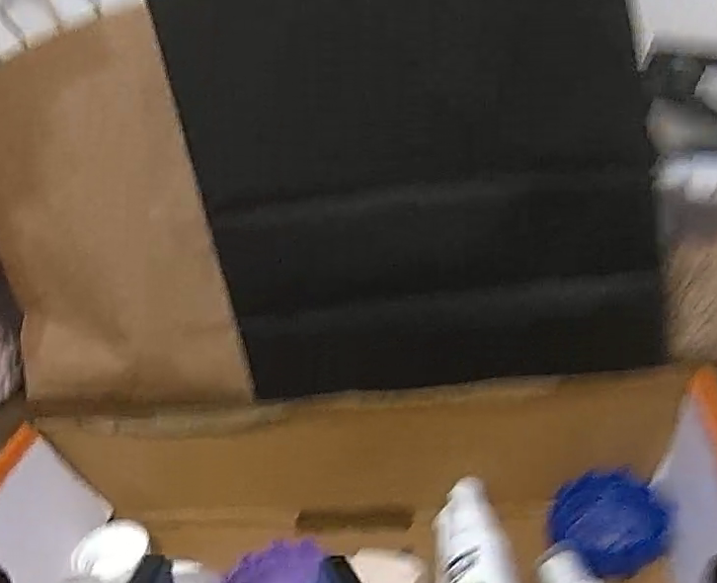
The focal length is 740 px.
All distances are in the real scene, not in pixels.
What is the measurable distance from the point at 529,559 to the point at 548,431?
2.22 inches

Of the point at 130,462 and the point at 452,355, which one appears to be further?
the point at 452,355

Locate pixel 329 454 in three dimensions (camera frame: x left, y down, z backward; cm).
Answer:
(1.3, 7.5, -33.4)

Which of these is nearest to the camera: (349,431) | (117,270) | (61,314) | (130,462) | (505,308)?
(349,431)

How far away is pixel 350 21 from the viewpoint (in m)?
0.36

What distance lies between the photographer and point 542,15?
341mm

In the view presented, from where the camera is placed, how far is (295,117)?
1.270ft

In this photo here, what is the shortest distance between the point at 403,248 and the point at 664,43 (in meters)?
0.21

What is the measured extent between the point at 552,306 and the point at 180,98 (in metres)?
0.24

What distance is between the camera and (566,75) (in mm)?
351

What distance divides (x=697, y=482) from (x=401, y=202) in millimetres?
211

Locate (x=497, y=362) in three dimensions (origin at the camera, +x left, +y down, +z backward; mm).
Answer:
(-81, 40, -424)

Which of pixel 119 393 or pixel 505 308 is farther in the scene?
pixel 119 393

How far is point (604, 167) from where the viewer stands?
14.45 inches

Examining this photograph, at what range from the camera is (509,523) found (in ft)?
1.06

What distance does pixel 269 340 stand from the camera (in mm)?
446

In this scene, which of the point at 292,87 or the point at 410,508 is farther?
the point at 292,87

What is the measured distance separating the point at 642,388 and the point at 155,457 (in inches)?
9.22

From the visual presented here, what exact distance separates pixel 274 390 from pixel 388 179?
0.16 meters

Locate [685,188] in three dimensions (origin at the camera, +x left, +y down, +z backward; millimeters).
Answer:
(-176, -59, -365)

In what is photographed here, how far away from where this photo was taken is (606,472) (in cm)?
31.5

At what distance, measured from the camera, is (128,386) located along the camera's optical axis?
1.655ft

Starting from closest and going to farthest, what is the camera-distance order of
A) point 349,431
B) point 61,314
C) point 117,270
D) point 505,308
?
1. point 349,431
2. point 505,308
3. point 117,270
4. point 61,314
